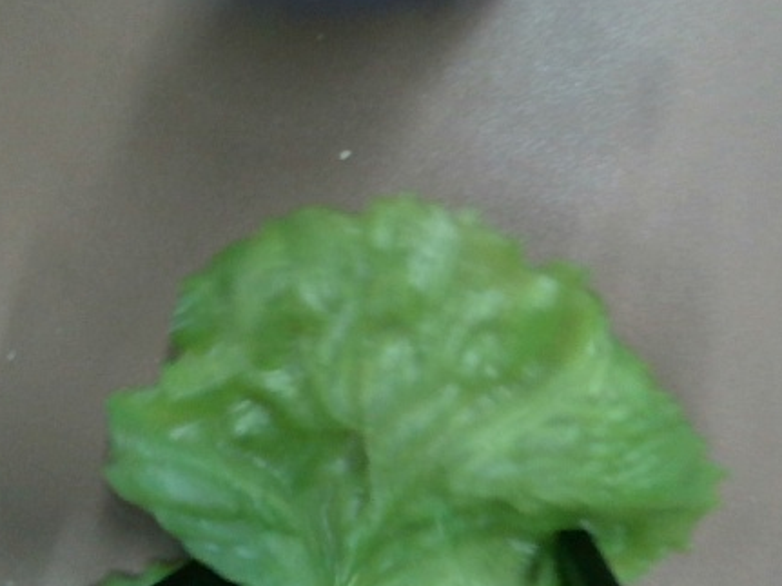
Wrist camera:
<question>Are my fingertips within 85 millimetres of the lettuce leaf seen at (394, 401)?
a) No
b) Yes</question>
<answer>b</answer>
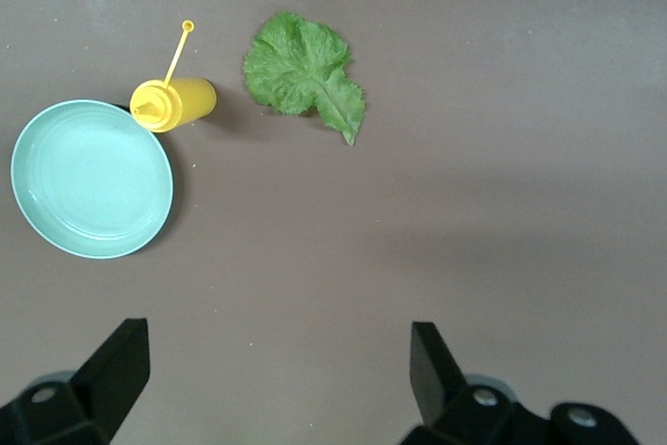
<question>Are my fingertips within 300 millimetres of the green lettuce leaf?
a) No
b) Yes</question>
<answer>a</answer>
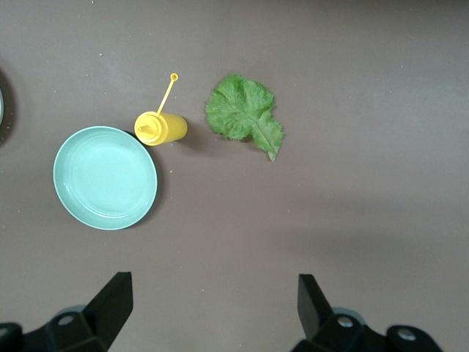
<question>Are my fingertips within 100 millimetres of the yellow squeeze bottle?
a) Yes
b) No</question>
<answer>b</answer>
